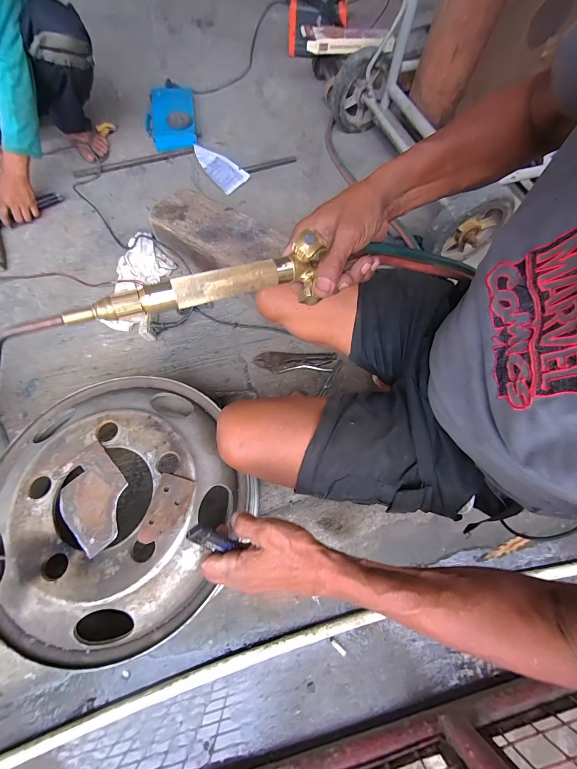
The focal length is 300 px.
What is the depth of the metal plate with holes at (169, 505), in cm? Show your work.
Opposite edges: (174, 475), (145, 545)
Physical size parallel to the image plane ≈ 11.3 cm
Size in pixels = √((174 − 145)² + (545 − 475)²) = 76 px
Depth = focal length × physical size ÷ size in pixels = 300 × 11.3 ÷ 76 = 44.6 cm
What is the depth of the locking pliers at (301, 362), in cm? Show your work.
Opposite edges: (253, 362), (338, 362)
Physical size parallel to the image plane ≈ 22.3 cm
Size in pixels = 338 − 253 = 85 px
Depth = focal length × physical size ÷ size in pixels = 300 × 22.3 ÷ 85 = 78.7 cm
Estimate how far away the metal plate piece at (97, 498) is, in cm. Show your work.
Opposite edges: (96, 440), (88, 558)
Physical size parallel to the image plane ≈ 18.0 cm
Size in pixels = √((96 − 88)² + (558 − 440)²) = 118 px
Depth = focal length × physical size ÷ size in pixels = 300 × 18.0 ÷ 118 = 45.8 cm
